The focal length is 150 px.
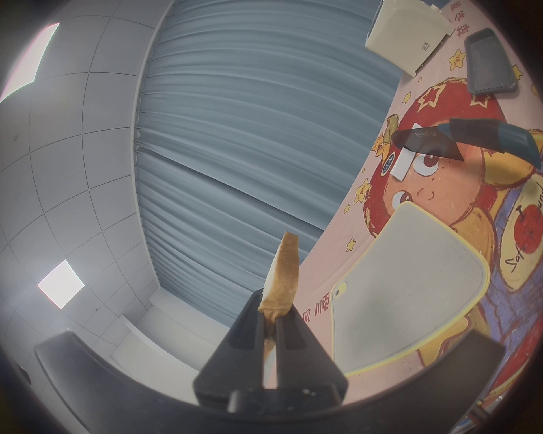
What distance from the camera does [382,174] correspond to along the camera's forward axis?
30.0 centimetres

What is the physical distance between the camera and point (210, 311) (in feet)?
8.11

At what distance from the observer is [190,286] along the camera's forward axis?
2.21 m

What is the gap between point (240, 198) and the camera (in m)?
1.16

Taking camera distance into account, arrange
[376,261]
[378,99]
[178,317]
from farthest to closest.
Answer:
[178,317] > [378,99] > [376,261]

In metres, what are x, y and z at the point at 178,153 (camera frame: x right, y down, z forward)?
(-0.854, -0.583, 1.141)

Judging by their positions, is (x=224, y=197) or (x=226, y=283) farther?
(x=226, y=283)

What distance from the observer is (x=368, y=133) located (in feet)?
2.41

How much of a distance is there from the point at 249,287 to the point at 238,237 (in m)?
0.76

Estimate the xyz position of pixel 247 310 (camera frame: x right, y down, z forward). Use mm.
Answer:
(-13, 49, 69)

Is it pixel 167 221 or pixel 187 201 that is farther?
pixel 167 221

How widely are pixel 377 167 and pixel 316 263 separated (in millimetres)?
370

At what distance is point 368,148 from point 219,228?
138.5cm

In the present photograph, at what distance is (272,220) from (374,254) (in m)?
0.95

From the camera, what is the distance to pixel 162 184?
1.36 meters

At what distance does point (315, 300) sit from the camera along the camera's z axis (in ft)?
1.20

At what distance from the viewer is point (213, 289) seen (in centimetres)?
199.1

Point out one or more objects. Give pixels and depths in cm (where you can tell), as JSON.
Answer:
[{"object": "toaster", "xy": [409, 31]}, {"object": "dark rectangular tray", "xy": [489, 60]}, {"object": "knife", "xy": [453, 138]}, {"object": "bread", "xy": [283, 268], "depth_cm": 7.6}]
